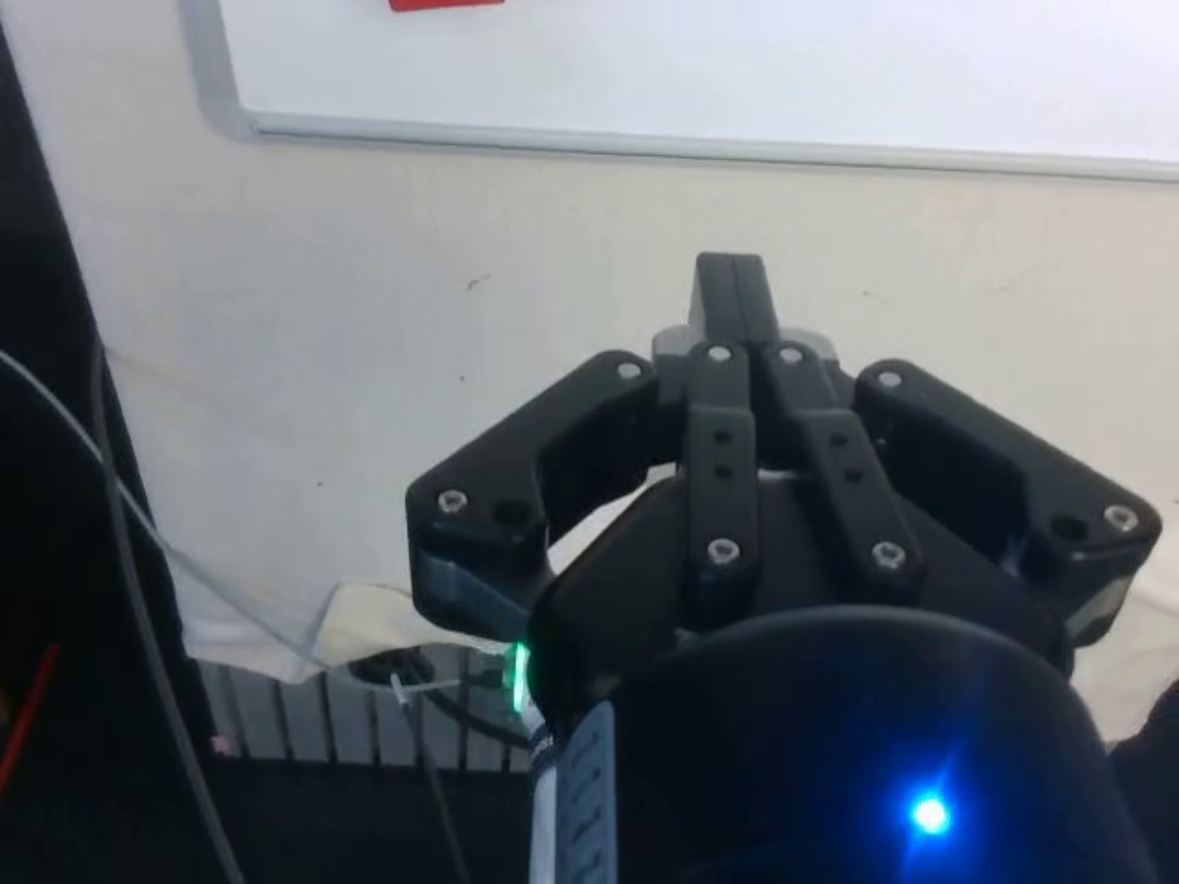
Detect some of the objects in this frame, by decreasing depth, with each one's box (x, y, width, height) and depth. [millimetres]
1. red object: [0, 645, 59, 149], 1047 mm
2. whiteboard: [219, 0, 960, 179], 551 mm

